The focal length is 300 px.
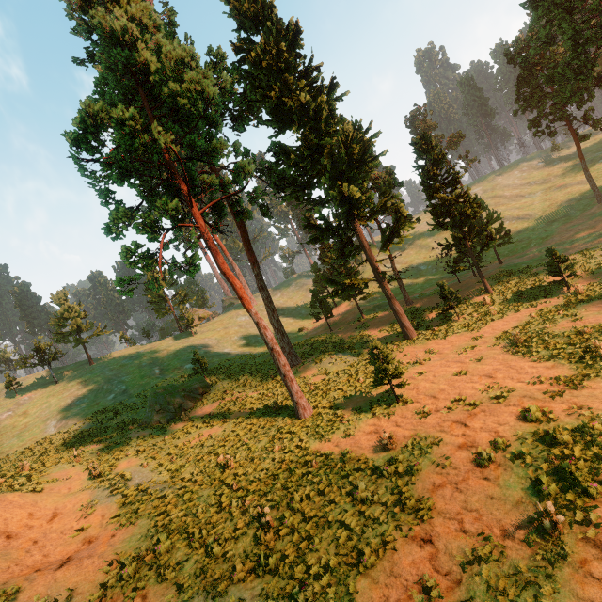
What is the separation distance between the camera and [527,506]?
26.9 ft

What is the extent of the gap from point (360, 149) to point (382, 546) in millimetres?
23609

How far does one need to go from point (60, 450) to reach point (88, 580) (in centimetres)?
1866

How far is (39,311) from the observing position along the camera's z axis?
7512 cm

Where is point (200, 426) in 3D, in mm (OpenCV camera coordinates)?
(-7031, 8813, 21125)

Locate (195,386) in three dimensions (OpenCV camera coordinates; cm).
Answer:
(-979, 788, 2786)

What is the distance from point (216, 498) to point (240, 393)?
14.2 meters

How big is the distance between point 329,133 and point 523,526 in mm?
25493

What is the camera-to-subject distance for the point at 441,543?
8.12 meters

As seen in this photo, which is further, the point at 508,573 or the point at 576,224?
the point at 576,224

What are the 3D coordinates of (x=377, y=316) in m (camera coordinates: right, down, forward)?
(9.28, 1.88, 36.44)

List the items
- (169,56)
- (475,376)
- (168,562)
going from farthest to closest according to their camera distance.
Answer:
(169,56)
(475,376)
(168,562)

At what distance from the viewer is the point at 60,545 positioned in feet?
39.0

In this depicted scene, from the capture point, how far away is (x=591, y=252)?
2730cm

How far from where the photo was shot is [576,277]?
80.4 feet

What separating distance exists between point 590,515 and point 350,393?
12733 millimetres

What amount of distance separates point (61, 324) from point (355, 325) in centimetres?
4763

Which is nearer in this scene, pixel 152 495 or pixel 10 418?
pixel 152 495

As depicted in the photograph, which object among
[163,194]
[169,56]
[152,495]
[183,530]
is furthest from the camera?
[163,194]

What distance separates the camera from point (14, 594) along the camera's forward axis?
9078mm

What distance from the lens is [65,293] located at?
50.6 metres

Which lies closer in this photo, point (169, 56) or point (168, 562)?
point (168, 562)

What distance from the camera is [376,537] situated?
29.3 ft
